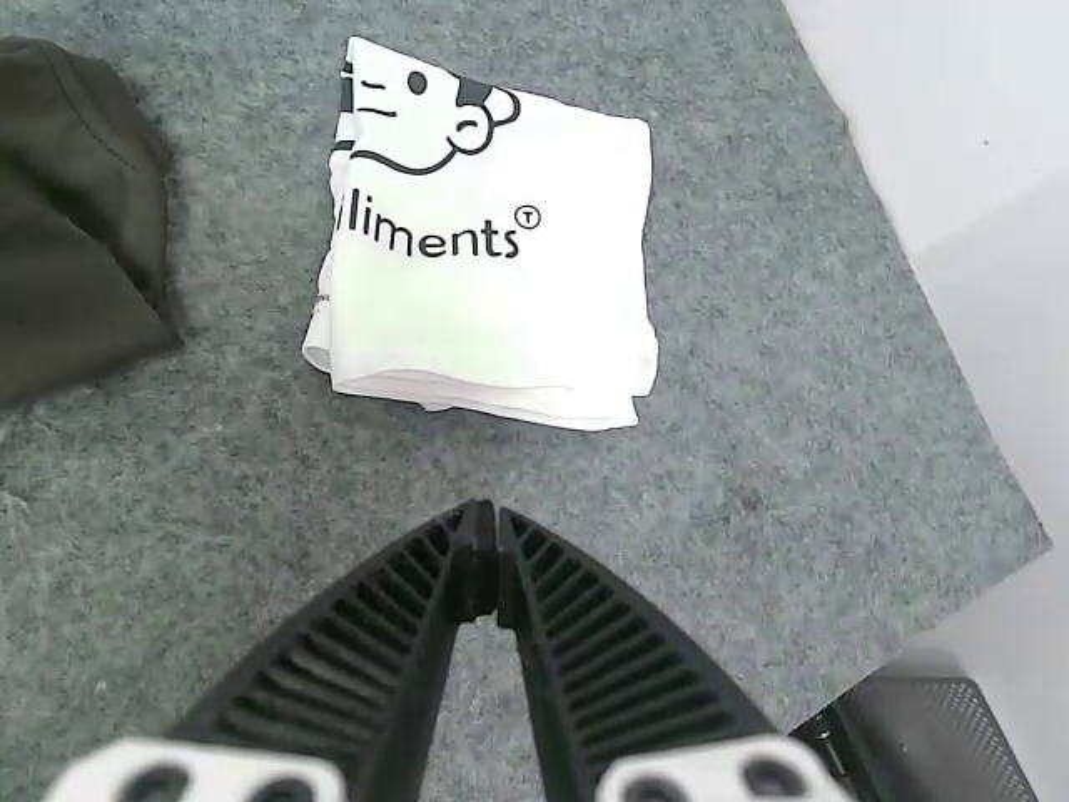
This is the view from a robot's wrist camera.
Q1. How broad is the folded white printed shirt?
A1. 141 millimeters.

